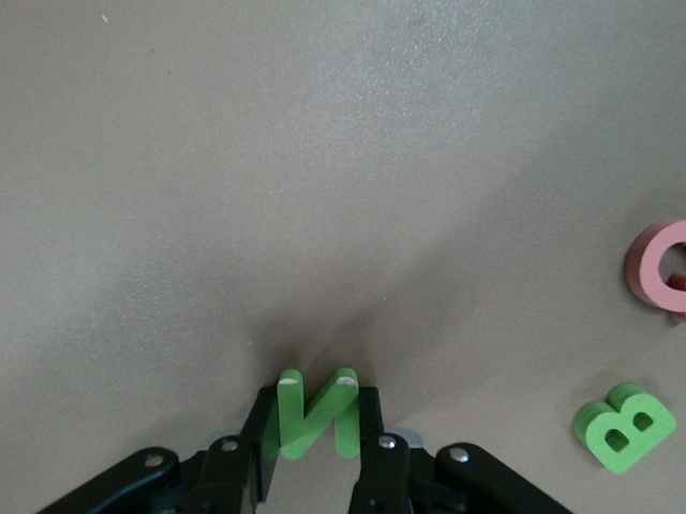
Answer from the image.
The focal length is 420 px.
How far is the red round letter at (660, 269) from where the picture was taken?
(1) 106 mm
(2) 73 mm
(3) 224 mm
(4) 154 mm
(4)
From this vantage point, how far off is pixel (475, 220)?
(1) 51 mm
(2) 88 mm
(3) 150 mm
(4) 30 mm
(3)
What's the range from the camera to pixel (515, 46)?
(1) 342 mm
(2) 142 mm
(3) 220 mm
(2)
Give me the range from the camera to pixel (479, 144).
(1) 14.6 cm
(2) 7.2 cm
(1)
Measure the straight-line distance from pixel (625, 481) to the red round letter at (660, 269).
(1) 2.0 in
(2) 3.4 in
(2)
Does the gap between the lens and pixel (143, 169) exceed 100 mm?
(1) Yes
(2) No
(1)
